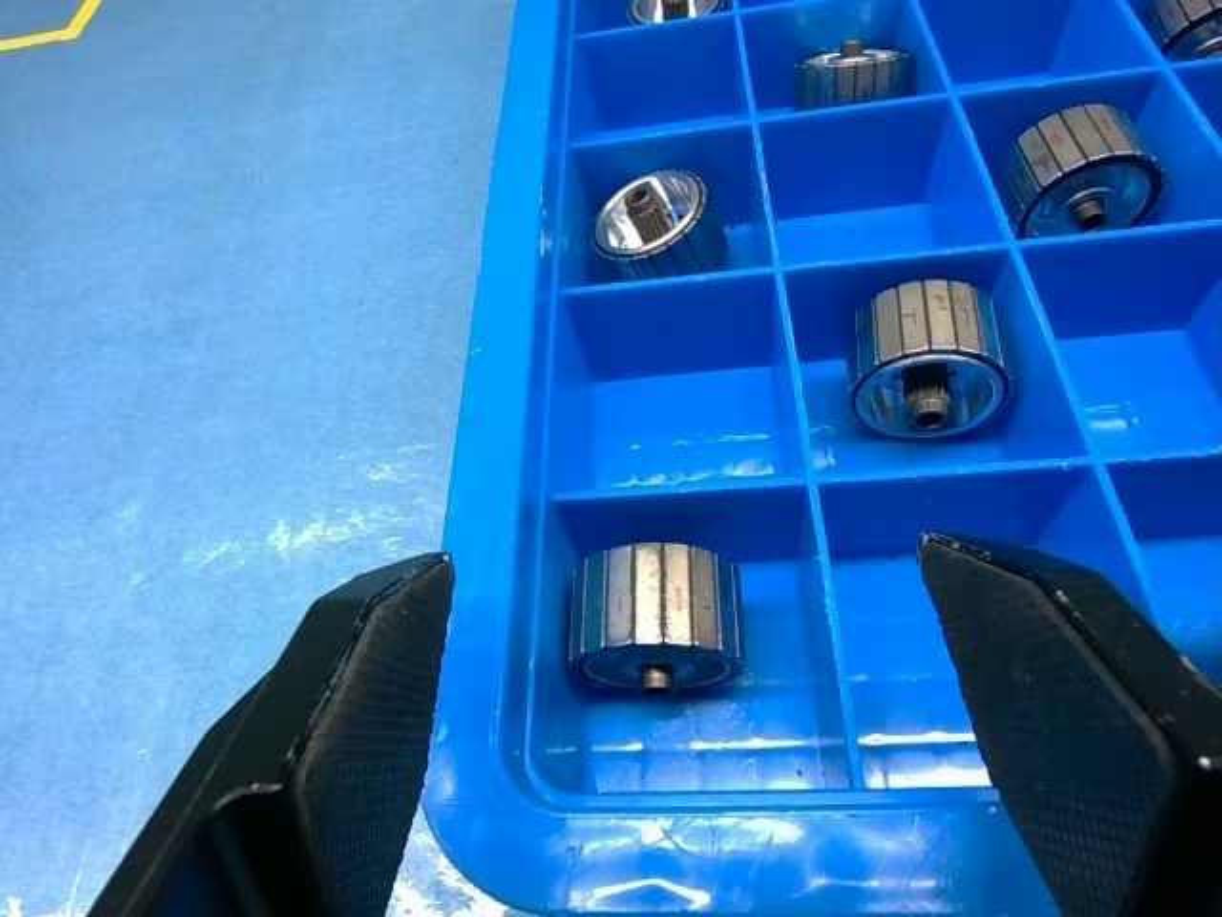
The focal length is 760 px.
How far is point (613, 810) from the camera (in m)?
0.101
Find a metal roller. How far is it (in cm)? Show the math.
Position in the image: (655, 629)
Opposite edges: (571, 618), (737, 618)
Span in the image = 737 - 571 = 166 px
Real span ≈ 3.1 cm
Distance = focal length · real span / span in the image = 760 · 3.1 / 166 = 14.2 cm
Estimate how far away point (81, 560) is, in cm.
21.0
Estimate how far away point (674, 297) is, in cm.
17.5
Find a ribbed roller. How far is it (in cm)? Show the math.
Position in the image: (930, 367)
Opposite edges: (930, 279), (930, 436)
Span in the image = 436 - 279 = 157 px
Real span ≈ 3.5 cm
Distance = focal length · real span / span in the image = 760 · 3.5 / 157 = 16.9 cm
